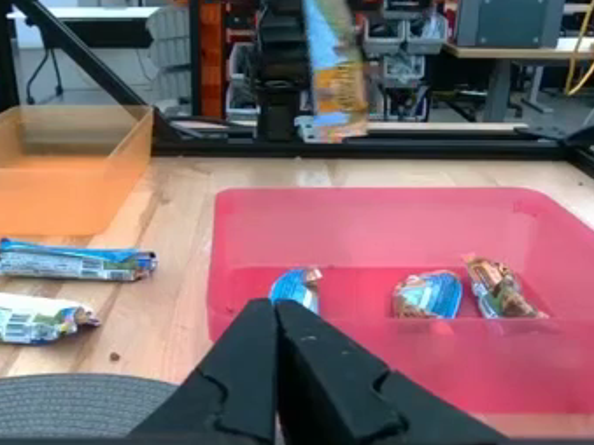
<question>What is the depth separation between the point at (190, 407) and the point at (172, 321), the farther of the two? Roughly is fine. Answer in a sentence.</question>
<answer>Depth difference is 13 inches.</answer>
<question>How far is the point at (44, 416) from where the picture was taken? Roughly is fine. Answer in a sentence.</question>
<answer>I'd estimate 12 inches.</answer>
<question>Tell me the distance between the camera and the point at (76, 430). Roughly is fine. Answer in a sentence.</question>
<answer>Its depth is about 11 inches.</answer>
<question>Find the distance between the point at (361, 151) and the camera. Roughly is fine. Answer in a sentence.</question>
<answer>It's roughly 29 inches from the lens.</answer>
